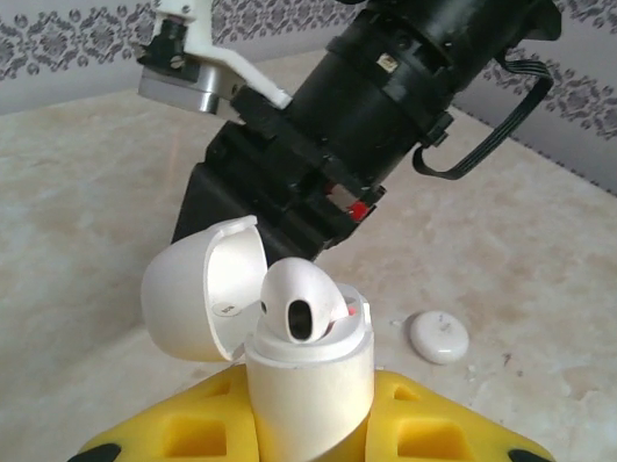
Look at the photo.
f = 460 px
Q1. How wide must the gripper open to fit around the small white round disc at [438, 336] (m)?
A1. Around 0.05 m, I'd say.

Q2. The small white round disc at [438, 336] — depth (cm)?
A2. Estimated at 38 cm.

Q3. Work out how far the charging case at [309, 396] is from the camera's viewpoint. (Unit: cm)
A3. Around 7 cm.

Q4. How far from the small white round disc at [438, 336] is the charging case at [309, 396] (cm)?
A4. The distance is about 34 cm.

